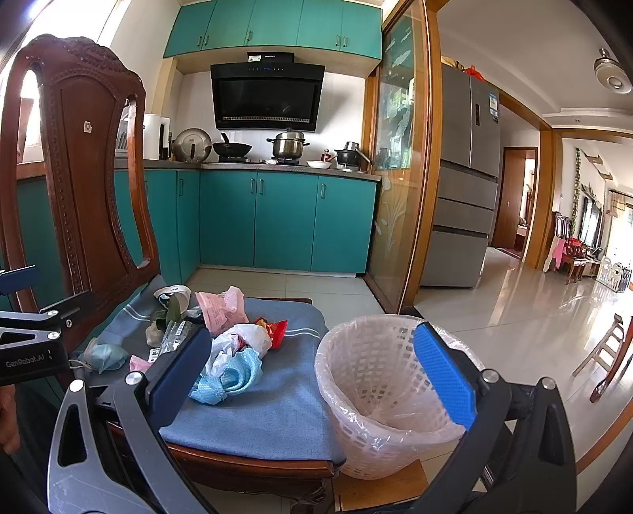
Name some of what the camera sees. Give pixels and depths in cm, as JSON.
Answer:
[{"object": "waste basket", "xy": [376, 395], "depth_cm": 43.2}]

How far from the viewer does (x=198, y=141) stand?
1607mm

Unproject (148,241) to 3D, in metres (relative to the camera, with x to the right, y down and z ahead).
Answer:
(-0.398, -0.037, 0.489)

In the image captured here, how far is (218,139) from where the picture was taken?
190.9 cm

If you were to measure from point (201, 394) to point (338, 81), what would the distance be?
245.4 centimetres

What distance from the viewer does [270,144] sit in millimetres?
1917

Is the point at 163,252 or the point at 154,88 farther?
the point at 154,88

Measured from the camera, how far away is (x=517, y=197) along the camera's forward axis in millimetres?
3485

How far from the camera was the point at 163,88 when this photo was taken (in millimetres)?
1324

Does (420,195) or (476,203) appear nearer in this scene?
(420,195)

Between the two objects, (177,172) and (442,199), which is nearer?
(177,172)

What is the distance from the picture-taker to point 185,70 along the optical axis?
1.57 meters

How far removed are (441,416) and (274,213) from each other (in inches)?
60.97

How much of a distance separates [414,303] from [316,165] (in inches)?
47.07

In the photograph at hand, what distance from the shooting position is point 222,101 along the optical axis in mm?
1632

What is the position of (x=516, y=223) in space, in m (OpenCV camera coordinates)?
(4.142, -0.678, 3.656)

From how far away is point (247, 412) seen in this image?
0.26 metres

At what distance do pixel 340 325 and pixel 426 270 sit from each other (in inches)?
59.96
